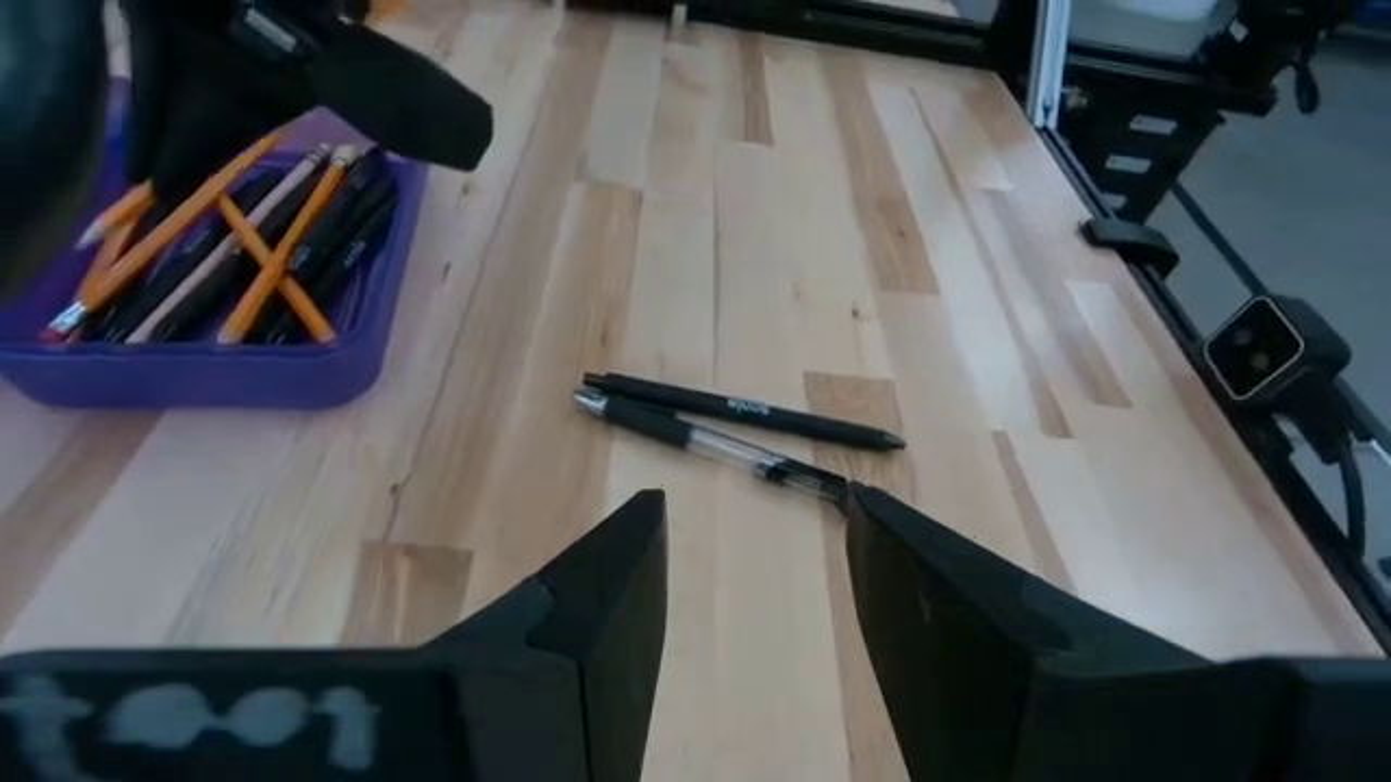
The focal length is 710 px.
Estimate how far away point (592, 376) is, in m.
0.31
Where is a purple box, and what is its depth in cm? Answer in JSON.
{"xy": [94, 372], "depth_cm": 25.0}
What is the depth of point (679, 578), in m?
0.26
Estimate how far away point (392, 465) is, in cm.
27.3
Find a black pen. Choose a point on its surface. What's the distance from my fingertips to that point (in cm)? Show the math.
Where the fingertips would meet: pixel (765, 521), depth: about 11.0 cm
Black pen: pixel (746, 411), depth: about 31.1 cm
Forward = object depth - fingertip depth = 31.1 - 11.0 = 20.1 cm
Right of the fingertips: about 1.0 cm
Down from the fingertips: about -1.3 cm
Distance = sqrt(forward^2 + right^2 + down^2) = sqrt(20.1^2 + 1.0^2 + (-1.3)^2) = 20.2 cm
